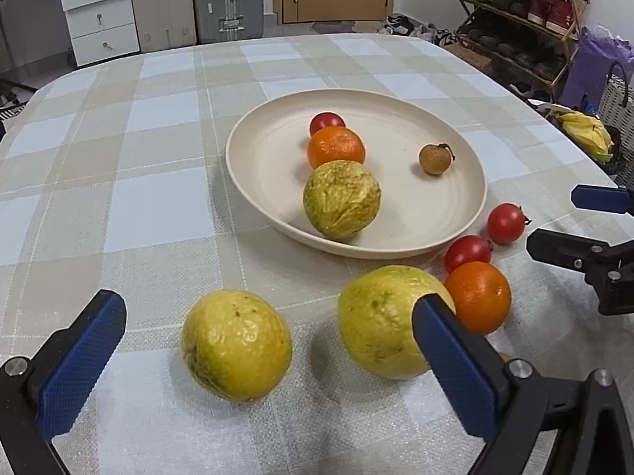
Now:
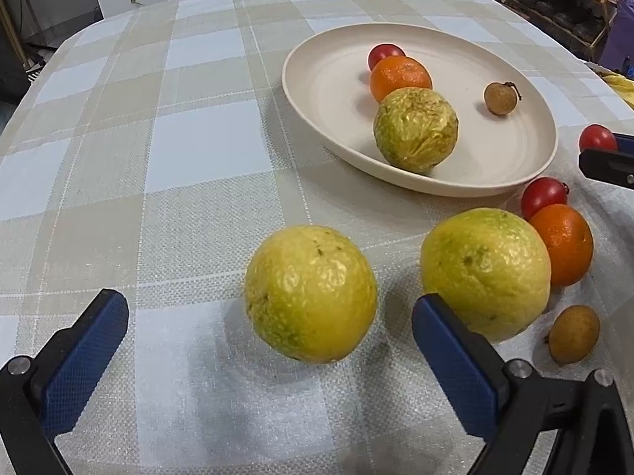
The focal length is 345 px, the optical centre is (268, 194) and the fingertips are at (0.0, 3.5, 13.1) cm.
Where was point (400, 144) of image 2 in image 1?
[322, 215]
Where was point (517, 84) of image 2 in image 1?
[451, 145]
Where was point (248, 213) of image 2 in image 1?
[191, 273]
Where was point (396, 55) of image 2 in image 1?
[335, 124]
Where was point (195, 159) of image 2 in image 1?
[149, 223]
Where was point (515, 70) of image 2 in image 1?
[452, 129]
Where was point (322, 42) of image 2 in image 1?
[268, 110]
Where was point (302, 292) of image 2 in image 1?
[222, 345]
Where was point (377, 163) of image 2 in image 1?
[300, 232]
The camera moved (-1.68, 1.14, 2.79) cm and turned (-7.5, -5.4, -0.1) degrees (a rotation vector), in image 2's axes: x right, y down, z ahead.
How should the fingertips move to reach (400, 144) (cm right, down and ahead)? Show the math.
Same point in image 1: (322, 215)
Lens distortion: too large to triangulate
Estimated depth ≈ 15.8 cm
Right of the camera ≈ 6.4 cm
Down from the camera ≈ -2.5 cm
Offset = (right, down, depth) − fingertips = (6.4, -2.5, 15.8) − (0.0, 3.5, 13.1) = (6.4, -6.0, 2.7) cm
Would the fingertips close on that exact spot? no
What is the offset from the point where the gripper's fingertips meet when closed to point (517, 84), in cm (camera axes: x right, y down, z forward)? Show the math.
Same point in image 1: (451, 145)
Lens distortion: too large to triangulate
Estimated depth ≈ 21.5 cm
Right of the camera ≈ 20.2 cm
Down from the camera ≈ -8.9 cm
Offset = (right, down, depth) − fingertips = (20.2, -8.9, 21.5) − (0.0, 3.5, 13.1) = (20.2, -12.4, 8.4) cm
Would the fingertips close on that exact spot? no
